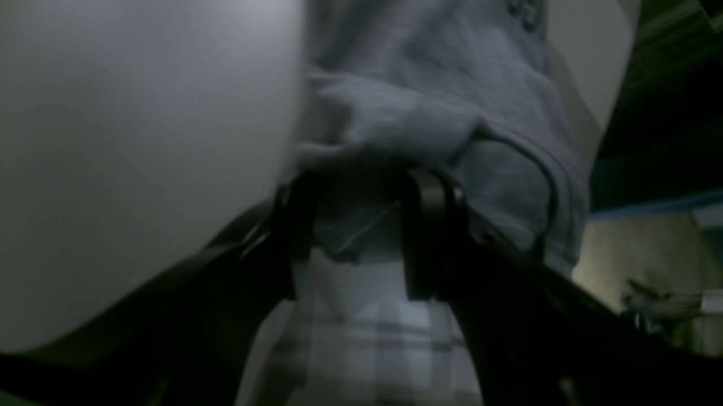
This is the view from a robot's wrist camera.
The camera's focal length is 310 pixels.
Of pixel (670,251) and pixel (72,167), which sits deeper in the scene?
pixel (670,251)

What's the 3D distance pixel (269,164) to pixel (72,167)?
about 2.9 inches

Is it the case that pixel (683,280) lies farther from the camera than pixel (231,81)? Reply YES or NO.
YES

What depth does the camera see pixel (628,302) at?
about 55.7 inches

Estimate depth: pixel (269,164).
about 5.9 inches

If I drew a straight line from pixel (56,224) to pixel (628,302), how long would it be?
about 75.4 inches

